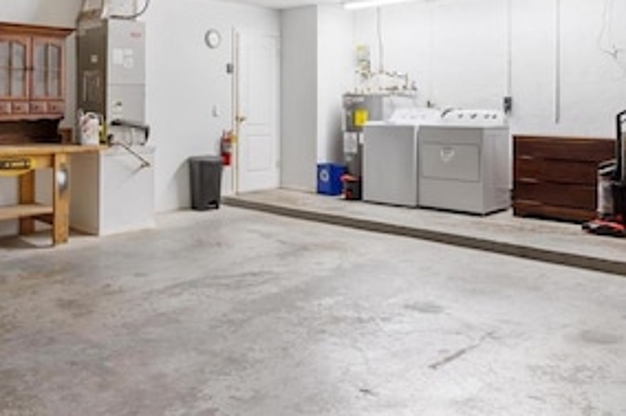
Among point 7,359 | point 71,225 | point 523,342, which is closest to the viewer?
point 7,359

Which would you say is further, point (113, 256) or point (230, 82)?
point (230, 82)

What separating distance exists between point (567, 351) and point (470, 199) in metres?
3.83

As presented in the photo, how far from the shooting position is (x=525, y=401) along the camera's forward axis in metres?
3.23

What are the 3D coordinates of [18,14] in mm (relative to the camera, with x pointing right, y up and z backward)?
(-3050, 1999, -6105)

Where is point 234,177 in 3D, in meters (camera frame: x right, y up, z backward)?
(-1.10, 0.45, -8.74)

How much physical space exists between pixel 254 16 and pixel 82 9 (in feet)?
9.01

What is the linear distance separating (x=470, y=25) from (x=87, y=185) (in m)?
5.11

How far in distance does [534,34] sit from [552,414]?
572 centimetres

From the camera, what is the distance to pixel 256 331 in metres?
3.96

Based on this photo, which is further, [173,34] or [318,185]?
[318,185]

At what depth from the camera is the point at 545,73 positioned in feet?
25.4

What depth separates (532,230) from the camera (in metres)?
6.76

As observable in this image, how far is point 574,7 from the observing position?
7.46m

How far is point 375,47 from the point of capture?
9.11 metres

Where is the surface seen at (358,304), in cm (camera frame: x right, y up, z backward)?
(27, -62, -456)

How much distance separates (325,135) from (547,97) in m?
2.83

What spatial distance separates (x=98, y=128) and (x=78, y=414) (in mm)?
3934

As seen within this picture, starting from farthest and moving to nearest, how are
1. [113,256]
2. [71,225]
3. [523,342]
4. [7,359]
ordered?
[71,225], [113,256], [523,342], [7,359]

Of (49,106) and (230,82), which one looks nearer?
(49,106)

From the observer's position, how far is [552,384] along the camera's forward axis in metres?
3.44

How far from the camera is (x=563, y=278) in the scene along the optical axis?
5.42m

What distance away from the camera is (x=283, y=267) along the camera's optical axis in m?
5.45
